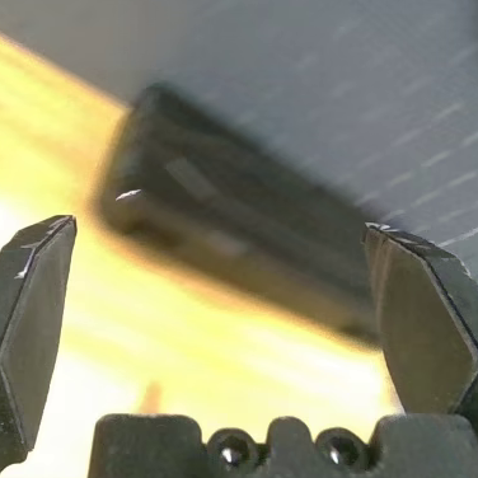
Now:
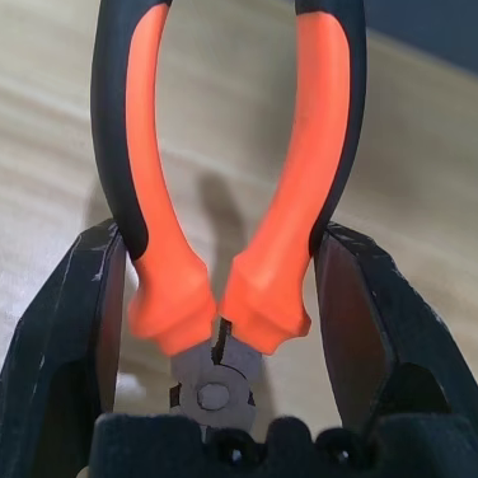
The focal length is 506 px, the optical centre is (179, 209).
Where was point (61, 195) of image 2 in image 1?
out of view
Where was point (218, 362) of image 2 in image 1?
out of view
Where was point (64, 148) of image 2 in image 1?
out of view
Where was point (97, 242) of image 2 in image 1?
on the gripper
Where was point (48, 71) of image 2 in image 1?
out of view
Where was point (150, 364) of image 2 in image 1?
out of view
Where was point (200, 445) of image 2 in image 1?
on the gripper
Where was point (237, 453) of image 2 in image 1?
on the gripper
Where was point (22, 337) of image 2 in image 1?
on the gripper
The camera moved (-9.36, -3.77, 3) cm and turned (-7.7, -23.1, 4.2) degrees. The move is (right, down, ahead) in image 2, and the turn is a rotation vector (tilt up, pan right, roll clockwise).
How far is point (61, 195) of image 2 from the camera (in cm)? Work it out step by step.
Same point in image 1: out of view, so can't triangulate
Depth by eye ≈ 18.5 cm
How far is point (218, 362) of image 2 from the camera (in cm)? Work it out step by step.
Same point in image 1: out of view, so can't triangulate
Depth by eye ≈ 12.0 cm
